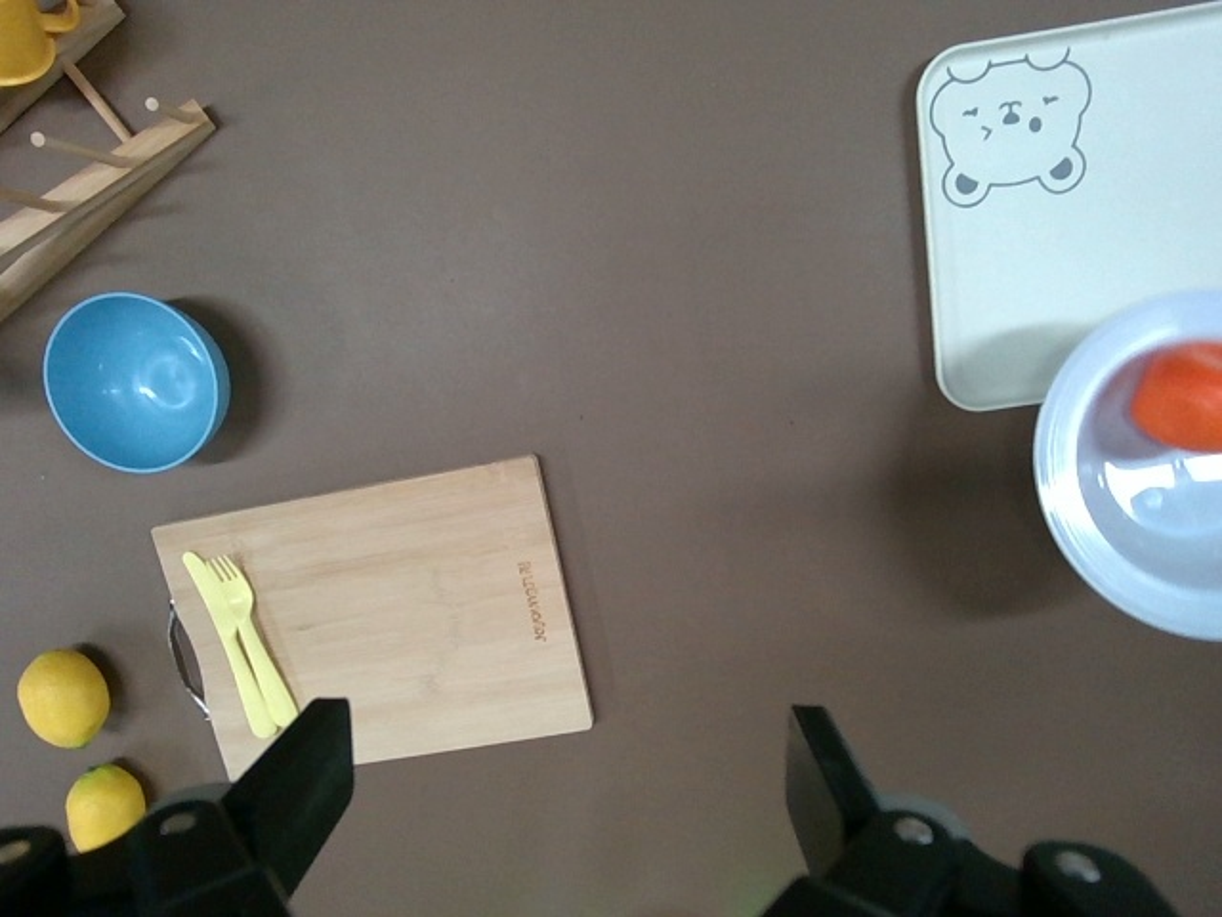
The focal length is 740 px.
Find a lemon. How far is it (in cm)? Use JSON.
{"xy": [62, 688], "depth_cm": 60.7}
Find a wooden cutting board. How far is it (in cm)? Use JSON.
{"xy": [409, 597], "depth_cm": 61.2}
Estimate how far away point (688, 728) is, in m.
0.64
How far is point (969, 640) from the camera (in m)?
0.61
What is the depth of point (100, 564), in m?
0.63
